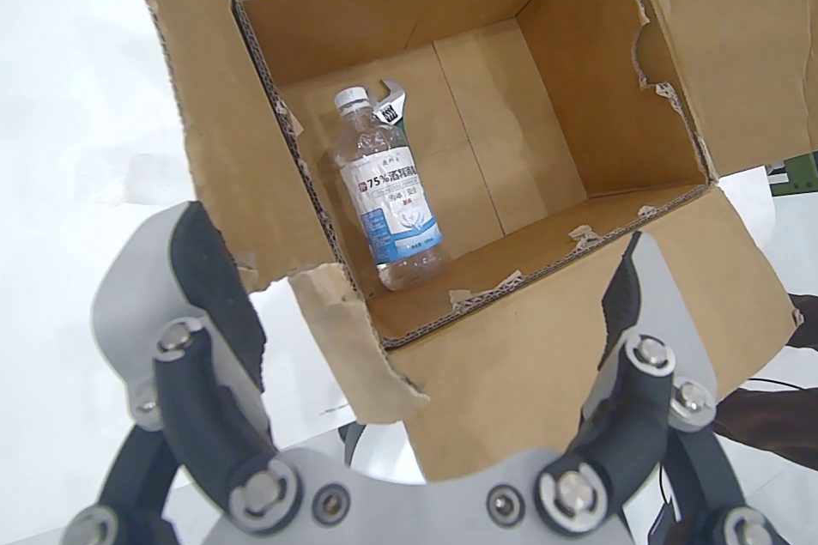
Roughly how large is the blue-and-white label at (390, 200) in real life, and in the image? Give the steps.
True span ≈ 9.1 cm
Endpoints: (373, 154), (410, 255)
Apparent span = √((410 − 373)² + (255 − 154)²) = 108 px
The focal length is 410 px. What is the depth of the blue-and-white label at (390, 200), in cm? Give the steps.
Distance from the camera = focal length × true span ÷ apparent span = 410 × 9.1 ÷ 108 = 34.5 cm
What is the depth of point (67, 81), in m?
0.344
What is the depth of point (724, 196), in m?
0.309
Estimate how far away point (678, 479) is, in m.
0.075
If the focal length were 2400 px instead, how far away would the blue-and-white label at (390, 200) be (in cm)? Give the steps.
Distance from the camera = focal length × true span ÷ apparent span = 2400 × 9.1 ÷ 108 = 202.2 cm
